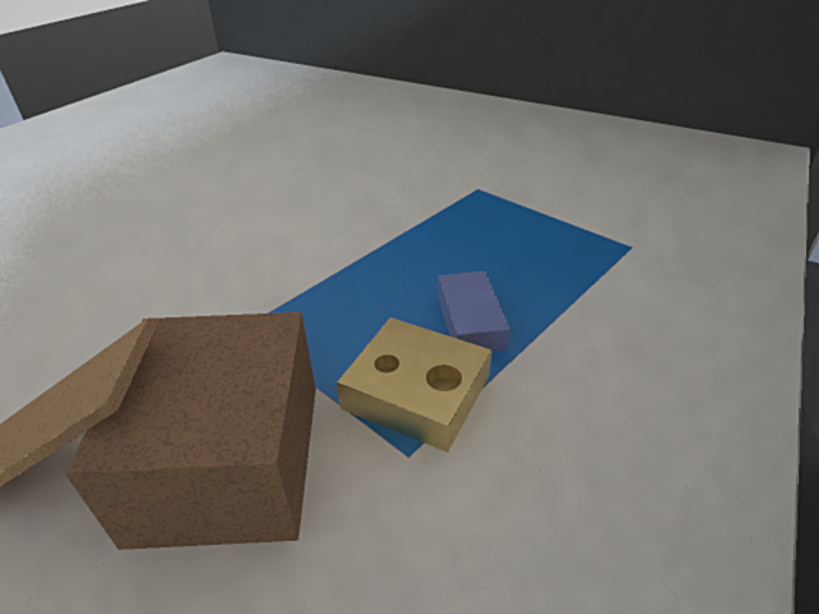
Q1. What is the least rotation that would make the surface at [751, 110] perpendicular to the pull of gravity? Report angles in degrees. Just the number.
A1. 90

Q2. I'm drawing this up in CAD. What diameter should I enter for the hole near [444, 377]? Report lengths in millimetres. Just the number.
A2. 27

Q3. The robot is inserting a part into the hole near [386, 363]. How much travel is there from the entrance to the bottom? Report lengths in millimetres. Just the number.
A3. 13

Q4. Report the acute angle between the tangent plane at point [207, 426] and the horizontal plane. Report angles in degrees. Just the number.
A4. 0

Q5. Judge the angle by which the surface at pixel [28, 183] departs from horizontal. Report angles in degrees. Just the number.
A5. 0

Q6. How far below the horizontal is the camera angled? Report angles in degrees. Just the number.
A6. 39

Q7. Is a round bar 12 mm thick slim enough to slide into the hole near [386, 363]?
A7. yep

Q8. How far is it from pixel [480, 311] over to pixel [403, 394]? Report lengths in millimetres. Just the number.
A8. 116

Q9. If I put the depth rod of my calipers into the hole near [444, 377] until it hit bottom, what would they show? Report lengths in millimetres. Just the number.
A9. 15

